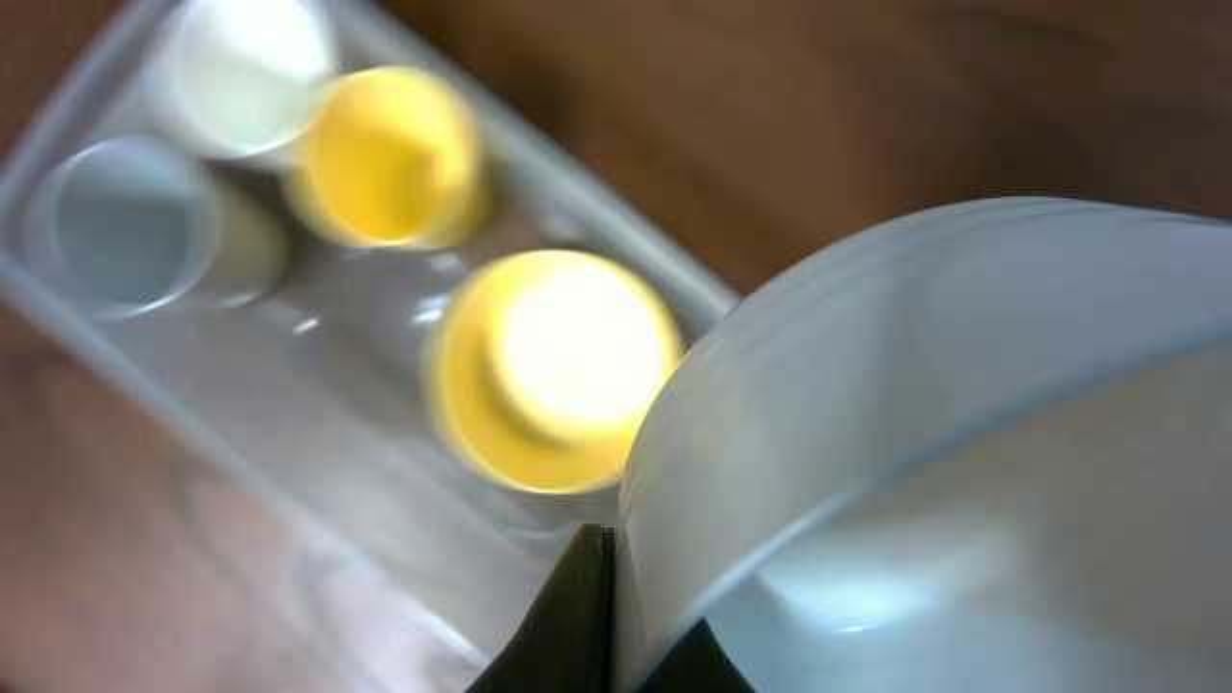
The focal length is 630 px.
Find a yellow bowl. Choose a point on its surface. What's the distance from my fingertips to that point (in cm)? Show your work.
Where the fingertips would meet: at (609, 573), depth ≈ 9.5 cm
Yellow bowl: at (387, 185), depth ≈ 30.9 cm
Ahead = object depth - fingertip depth = 30.9 - 9.5 = 21.4 cm
Right of the fingertips ≈ -11.0 cm
Down from the fingertips ≈ -11.3 cm
Straight-line distance = √(ahead² + right² + down²) = √(21.4² + (-11.0)² + (-11.3)²) = 26.6 cm
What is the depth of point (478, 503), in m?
0.36
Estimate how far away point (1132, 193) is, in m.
0.35
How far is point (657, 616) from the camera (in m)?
0.06
